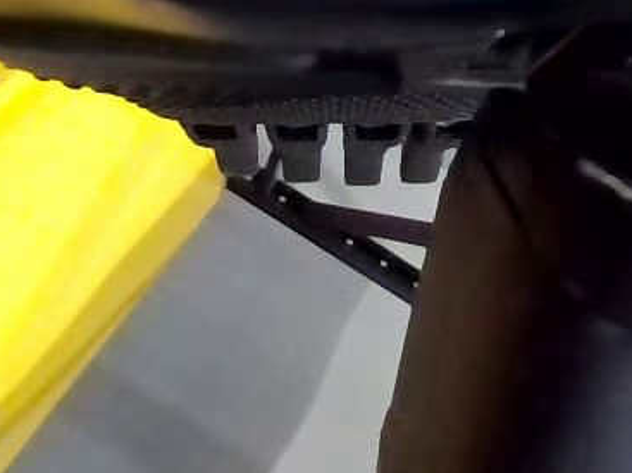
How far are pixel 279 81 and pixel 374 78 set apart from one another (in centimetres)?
1.1

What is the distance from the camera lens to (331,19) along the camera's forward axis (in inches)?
1.93

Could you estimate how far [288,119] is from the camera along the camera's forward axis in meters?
0.080

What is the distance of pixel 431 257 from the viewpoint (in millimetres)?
71

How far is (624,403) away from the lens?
0.050m

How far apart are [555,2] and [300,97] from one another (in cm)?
3.2

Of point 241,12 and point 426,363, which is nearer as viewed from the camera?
point 241,12

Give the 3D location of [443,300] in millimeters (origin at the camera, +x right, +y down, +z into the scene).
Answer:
(17, 8, 66)

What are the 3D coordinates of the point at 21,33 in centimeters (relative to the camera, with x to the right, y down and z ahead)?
(-3.0, -2.1, 5.3)

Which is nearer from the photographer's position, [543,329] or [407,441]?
[543,329]

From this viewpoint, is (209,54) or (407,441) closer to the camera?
(209,54)

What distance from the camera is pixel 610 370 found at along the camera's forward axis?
4.9cm

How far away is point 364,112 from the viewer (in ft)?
0.240

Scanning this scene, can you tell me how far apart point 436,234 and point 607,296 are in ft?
0.083

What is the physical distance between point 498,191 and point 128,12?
0.042 m

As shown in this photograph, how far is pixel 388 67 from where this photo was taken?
0.188 ft

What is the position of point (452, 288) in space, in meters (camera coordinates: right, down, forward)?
(0.017, 0.006, 0.064)

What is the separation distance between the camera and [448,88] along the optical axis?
60mm

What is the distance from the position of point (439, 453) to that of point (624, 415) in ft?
0.074

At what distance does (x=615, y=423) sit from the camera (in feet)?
0.166
